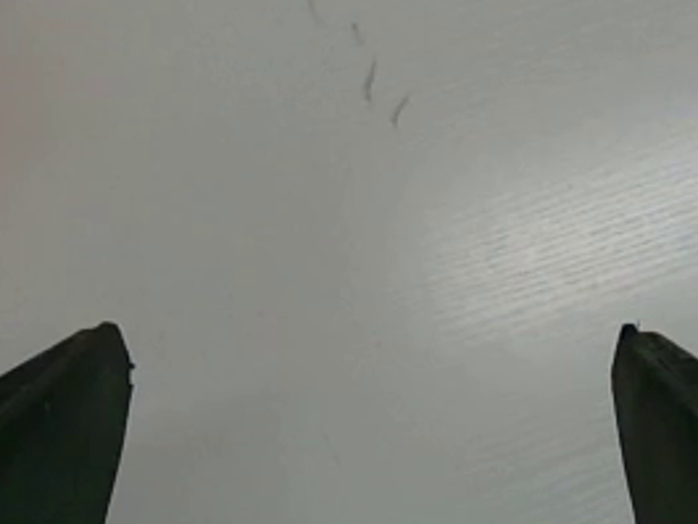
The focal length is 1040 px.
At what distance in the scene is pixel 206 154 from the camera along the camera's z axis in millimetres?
425

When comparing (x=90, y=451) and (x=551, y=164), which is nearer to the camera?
(x=90, y=451)

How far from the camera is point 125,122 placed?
424 millimetres

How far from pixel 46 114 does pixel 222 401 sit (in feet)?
0.446

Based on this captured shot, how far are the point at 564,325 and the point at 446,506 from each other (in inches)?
3.48

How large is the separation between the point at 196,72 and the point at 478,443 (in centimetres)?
19.1

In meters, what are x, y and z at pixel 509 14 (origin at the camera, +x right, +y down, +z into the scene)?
(0.069, -0.106, 0.435)

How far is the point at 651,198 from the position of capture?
431 mm

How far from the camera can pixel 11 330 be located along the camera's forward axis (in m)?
0.416

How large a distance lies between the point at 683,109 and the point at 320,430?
0.205 metres

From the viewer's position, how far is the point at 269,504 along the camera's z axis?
1.363 feet

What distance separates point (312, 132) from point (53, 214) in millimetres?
108

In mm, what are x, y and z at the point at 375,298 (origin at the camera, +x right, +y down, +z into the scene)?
(11, 15, 423)

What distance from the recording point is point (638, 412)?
132mm

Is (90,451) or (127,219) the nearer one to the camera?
(90,451)

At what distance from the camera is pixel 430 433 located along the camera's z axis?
420 millimetres

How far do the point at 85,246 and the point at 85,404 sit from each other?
29.4 centimetres

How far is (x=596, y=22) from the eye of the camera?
0.436 m

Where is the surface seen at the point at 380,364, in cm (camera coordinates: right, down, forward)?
(1.3, 4.1, 42.1)

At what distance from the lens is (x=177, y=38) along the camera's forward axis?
1.403 ft
